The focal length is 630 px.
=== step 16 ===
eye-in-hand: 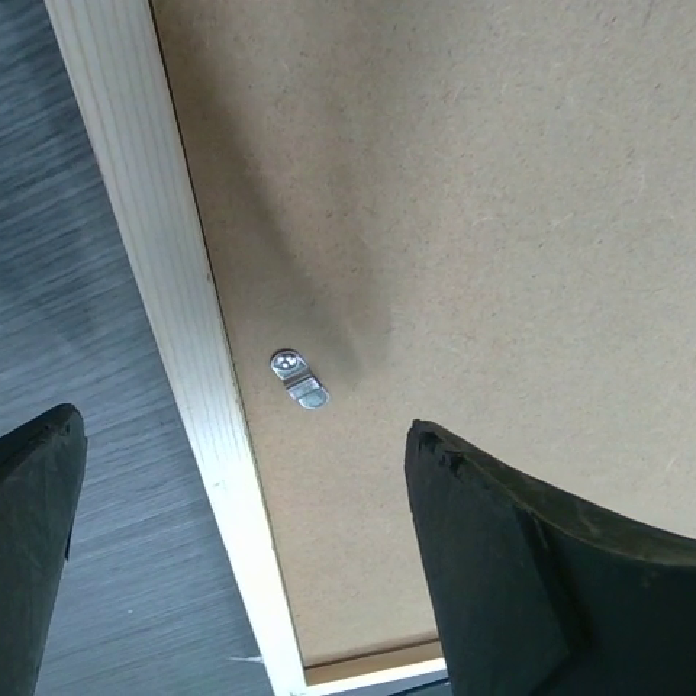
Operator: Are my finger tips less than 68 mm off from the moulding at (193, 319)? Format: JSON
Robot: {"value": true}
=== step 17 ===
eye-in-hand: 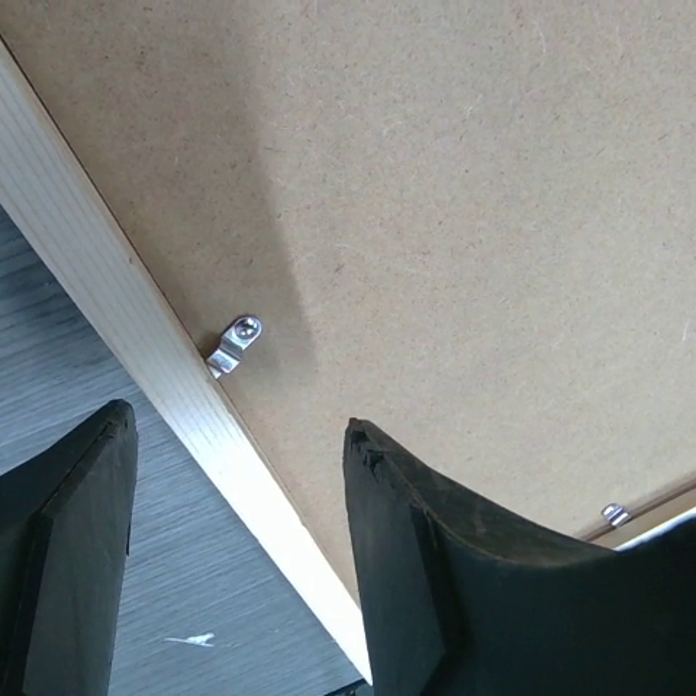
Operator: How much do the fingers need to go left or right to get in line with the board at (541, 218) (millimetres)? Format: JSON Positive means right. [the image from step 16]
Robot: {"right_mm": 72}
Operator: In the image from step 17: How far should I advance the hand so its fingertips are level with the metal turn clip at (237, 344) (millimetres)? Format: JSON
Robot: {"value_mm": 27}
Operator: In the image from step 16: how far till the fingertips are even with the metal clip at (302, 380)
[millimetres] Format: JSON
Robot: {"value_mm": 24}
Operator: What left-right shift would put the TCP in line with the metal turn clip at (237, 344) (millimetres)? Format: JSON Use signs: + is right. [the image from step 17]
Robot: {"right_mm": -2}
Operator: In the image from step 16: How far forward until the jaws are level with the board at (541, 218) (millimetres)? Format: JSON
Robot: {"value_mm": 38}
